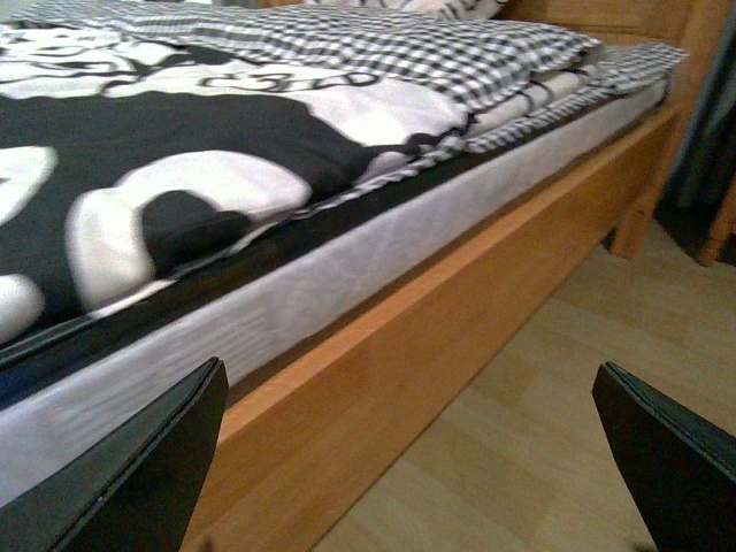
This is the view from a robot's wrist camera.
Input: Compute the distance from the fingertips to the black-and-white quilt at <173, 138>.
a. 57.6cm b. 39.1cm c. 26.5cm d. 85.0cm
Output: c
